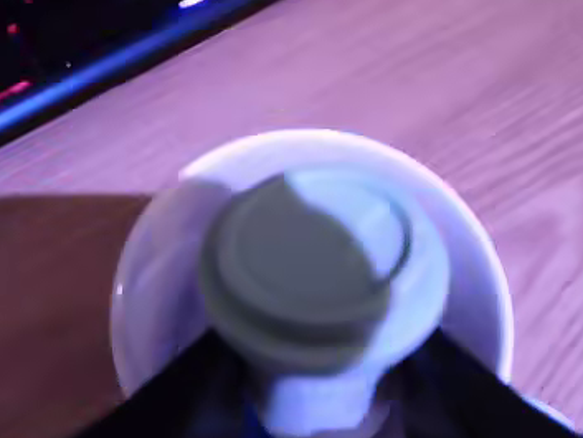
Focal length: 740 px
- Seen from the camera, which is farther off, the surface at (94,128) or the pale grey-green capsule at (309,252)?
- the surface at (94,128)
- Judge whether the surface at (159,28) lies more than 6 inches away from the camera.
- yes
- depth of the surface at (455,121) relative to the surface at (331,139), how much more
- roughly 3.9 inches
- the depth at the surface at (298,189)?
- roughly 4.4 inches
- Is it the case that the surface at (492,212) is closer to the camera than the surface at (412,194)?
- no
